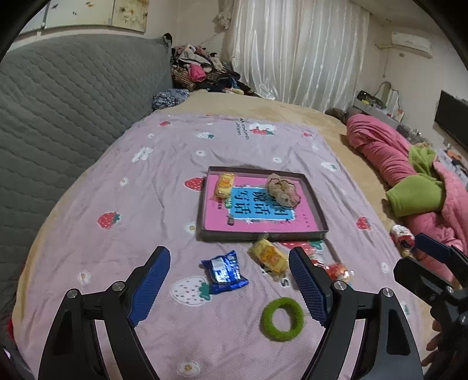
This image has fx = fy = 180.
In the real scene, the beige scrunchie located at (282, 191) and the yellow packet located at (267, 256) are separated by 19cm, point to point.
Width-wise, the yellow packet located at (267, 256) comes in at 5cm.
Between the shallow dark tray and the blue packet located at (224, 272), the more distant from the lens is the shallow dark tray.
Between the pink quilt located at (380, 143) and the beige scrunchie, the one more in the foreground is the beige scrunchie.
